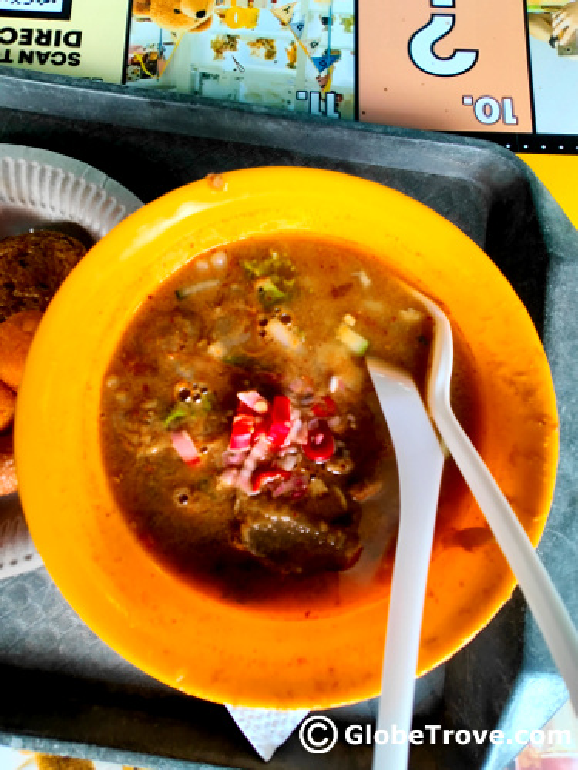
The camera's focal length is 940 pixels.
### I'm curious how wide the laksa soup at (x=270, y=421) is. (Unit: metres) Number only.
0.146

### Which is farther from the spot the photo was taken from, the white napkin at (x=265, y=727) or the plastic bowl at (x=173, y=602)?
white napkin

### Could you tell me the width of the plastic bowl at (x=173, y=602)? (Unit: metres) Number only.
0.201

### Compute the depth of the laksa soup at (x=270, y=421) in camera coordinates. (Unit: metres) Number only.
0.362

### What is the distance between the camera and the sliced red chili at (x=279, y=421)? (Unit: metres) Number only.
0.359

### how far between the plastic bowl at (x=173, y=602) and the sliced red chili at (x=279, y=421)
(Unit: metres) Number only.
0.078

